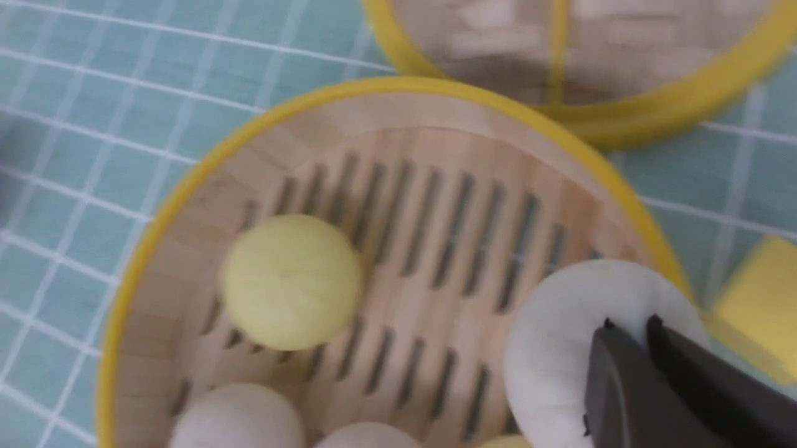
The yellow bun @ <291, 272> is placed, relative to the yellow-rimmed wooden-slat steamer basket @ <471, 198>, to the left in this shot.
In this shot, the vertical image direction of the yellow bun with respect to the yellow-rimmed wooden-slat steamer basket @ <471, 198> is down.
